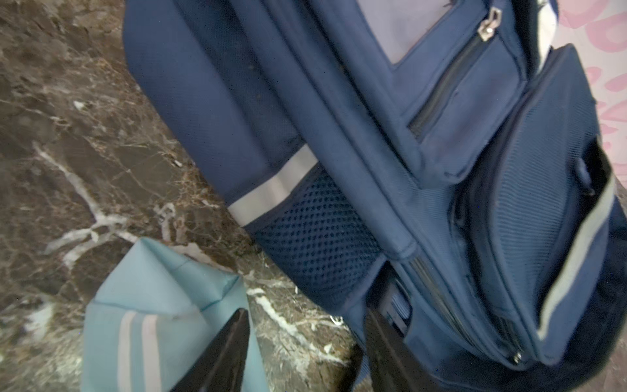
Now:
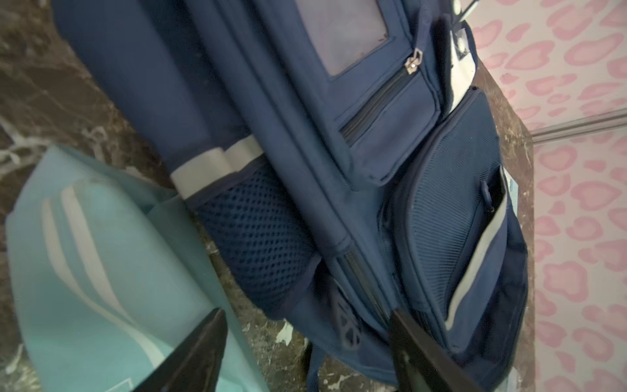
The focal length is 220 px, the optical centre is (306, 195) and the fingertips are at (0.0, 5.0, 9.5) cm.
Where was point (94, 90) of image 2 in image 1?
[170, 167]
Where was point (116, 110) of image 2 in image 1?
[186, 184]
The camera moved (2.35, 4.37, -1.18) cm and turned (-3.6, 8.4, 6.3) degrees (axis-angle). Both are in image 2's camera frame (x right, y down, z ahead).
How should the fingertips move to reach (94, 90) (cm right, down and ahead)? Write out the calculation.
Match in image 1: (170, 167)
Lens distortion: small
Without the rotation = (170, 167) rotated by (3.6, -8.4, -6.3) degrees = (116, 168)
Shift in y = 168 − 90 = 78 px
Pixels from centre = 168 − 195 = -27 px
Depth = (focal length × move down − pixels from centre × move ahead) ÷ shift = (220 × 4.37 − (-27) × (-1.18)) ÷ 78 = (961.4 − 31.86) ÷ 78 = 929.54 ÷ 78 = 11.9 cm
Right of the camera ≈ -11.5 cm
Down from the camera ≈ -5.4 cm
From the fingertips = (right, down, depth) − fingertips = (-11.5, -5.4, 11.9) − (0.0, 5.0, 9.5) = (-11.5, -10.4, 2.4) cm
If I closed now, would that point be between the fingertips? no
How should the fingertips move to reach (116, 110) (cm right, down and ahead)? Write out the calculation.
Match in image 1: (186, 184)
Lens distortion: small
Without the rotation = (186, 184) rotated by (3.6, -8.4, -6.3) degrees = (138, 185)
Shift in y = 185 − 110 = 75 px
Pixels from centre = 185 − 195 = -10 px
Depth = (focal length × move down − pixels from centre × move ahead) ÷ shift = (220 × 4.37 − (-10) × (-1.18)) ÷ 75 = (961.4 − 11.8) ÷ 75 = 949.6 ÷ 75 = 12.7 cm
Right of the camera ≈ -11.0 cm
Down from the camera ≈ -4.6 cm
From the fingertips = (right, down, depth) − fingertips = (-11.0, -4.6, 12.7) − (0.0, 5.0, 9.5) = (-11.0, -9.6, 3.2) cm
If I closed now, would that point be between the fingertips? no
